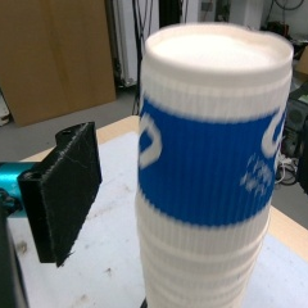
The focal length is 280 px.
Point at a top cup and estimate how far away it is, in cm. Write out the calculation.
Position in the image: (213, 159)
Edges: (142, 113), (280, 136)
Apparent span = √((280 − 142)² + (136 − 113)²) = 140 px
Real span ≈ 5.6 cm
Depth = focal length × real span ÷ apparent span = 280 × 5.6 ÷ 140 = 11.2 cm
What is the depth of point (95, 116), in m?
2.023
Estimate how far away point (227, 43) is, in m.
0.116
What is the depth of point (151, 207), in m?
0.131
